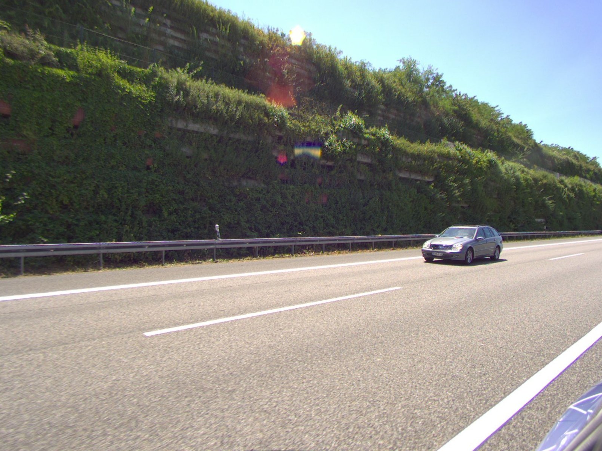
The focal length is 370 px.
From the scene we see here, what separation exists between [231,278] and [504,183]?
40.2m

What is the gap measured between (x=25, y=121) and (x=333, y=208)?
1536 cm

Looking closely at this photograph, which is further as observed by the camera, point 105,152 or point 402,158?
point 402,158

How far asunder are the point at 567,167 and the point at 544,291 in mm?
89333

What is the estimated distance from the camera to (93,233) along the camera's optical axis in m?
13.0

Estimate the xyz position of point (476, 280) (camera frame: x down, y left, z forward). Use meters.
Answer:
(1.36, -4.54, 9.95)

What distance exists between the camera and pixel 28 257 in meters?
11.1

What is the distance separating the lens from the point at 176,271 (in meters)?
10.6

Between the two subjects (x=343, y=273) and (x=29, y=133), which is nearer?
(x=343, y=273)

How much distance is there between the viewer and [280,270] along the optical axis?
11715mm

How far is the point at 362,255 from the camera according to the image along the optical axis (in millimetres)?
16746

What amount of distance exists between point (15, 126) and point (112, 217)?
4.33m

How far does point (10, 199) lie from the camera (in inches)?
464

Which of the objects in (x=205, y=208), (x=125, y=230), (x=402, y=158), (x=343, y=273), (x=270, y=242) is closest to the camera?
(x=343, y=273)

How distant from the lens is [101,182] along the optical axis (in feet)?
44.8

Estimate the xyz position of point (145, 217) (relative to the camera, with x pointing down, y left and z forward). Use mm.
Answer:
(-280, 5975, 14078)

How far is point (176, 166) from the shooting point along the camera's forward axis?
634 inches

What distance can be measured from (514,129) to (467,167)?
3779 cm

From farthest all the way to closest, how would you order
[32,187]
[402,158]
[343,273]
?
[402,158] > [32,187] > [343,273]

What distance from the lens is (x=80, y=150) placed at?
44.9 ft

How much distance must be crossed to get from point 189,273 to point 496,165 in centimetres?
3929

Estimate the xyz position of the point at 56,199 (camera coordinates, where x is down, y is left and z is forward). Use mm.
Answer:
(-934, 8950, 13214)

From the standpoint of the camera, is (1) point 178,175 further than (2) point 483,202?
No
